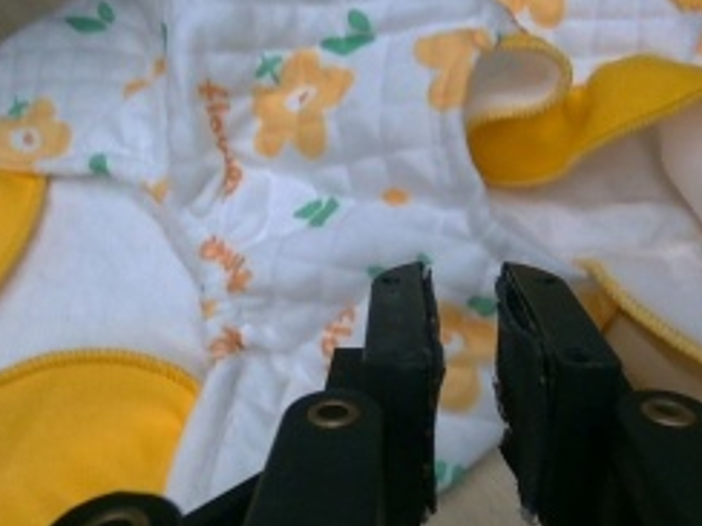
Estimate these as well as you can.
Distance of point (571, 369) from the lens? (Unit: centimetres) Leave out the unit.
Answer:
7.0
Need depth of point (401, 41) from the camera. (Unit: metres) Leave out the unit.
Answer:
0.149
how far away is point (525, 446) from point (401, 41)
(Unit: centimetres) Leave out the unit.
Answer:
10.4
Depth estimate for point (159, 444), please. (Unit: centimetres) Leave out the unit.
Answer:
14.3
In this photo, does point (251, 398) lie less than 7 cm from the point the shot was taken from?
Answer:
No.
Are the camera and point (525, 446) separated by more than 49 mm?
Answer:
Yes.
